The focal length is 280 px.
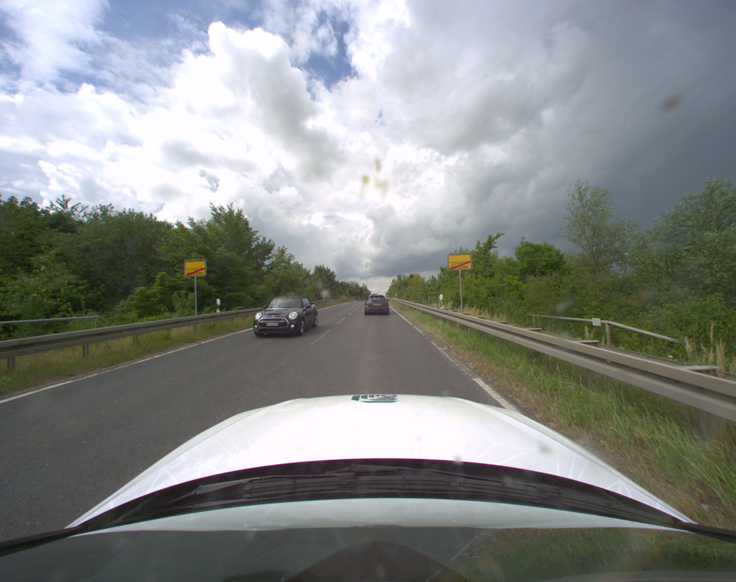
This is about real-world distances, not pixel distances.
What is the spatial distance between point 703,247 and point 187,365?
17.1m

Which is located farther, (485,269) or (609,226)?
(485,269)

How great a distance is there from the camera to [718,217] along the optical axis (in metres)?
10.2

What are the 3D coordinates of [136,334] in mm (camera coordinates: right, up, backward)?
(-6212, -1160, -7594)

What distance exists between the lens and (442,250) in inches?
446

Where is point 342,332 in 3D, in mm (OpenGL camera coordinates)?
(-968, -1547, -10744)

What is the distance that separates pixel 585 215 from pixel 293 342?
16376 mm

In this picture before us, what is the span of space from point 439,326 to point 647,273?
11.1m

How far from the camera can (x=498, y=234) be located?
770 inches

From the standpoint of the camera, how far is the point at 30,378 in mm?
5036

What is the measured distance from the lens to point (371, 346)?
7.87 metres

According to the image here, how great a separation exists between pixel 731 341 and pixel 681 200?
12.2 meters

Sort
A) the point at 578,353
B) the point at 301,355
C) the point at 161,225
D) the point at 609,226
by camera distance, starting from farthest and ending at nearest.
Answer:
the point at 161,225, the point at 609,226, the point at 301,355, the point at 578,353

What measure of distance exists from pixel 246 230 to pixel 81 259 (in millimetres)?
11184

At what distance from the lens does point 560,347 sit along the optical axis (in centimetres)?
399

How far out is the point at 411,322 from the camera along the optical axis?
13.9m

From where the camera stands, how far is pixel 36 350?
5405mm

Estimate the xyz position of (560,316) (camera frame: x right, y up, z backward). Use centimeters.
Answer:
(458, -61, -660)

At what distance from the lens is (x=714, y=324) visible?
12.0ft

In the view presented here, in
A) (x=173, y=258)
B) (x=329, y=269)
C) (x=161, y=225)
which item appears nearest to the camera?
(x=173, y=258)

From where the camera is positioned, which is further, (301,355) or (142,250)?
(142,250)

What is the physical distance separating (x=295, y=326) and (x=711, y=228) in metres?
16.6

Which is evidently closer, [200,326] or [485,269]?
[200,326]
